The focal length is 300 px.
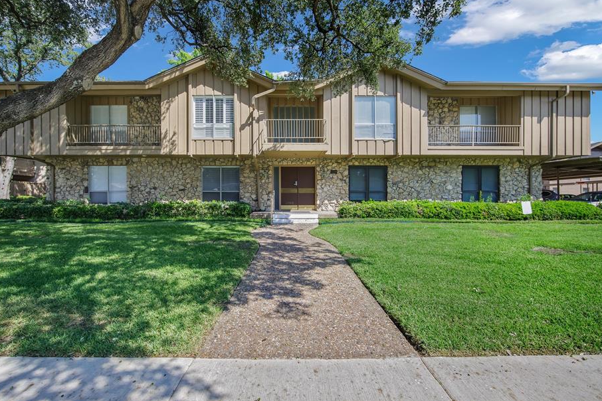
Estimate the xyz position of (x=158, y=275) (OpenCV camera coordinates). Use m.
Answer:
(-2.31, 1.21, 4.80)

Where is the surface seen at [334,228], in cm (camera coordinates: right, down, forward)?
(108, 93, 1002)

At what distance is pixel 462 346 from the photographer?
9.68 ft

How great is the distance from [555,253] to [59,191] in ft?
61.3

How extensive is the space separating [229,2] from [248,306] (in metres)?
8.87

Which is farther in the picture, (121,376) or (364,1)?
(364,1)

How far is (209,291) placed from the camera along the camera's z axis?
4.20 metres

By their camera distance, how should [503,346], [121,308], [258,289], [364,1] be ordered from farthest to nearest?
[364,1], [258,289], [121,308], [503,346]

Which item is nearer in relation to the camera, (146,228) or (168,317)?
(168,317)

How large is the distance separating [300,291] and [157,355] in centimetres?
221

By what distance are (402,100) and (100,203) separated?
1494cm

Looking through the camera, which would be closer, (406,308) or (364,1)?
(406,308)

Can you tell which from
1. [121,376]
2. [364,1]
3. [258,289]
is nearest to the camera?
[121,376]

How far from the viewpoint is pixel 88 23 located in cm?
987

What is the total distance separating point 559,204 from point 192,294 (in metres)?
15.3

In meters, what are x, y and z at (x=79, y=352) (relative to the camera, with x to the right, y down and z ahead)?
(-2.08, 1.43, 2.75)

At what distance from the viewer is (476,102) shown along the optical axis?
50.0 feet

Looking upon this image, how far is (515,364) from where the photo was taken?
2741 mm

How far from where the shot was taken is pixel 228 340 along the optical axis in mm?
3079

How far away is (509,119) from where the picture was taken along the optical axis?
14.8 meters

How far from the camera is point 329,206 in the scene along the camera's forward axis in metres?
14.5

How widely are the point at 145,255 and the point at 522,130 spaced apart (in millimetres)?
16019

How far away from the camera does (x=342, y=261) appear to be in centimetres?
603
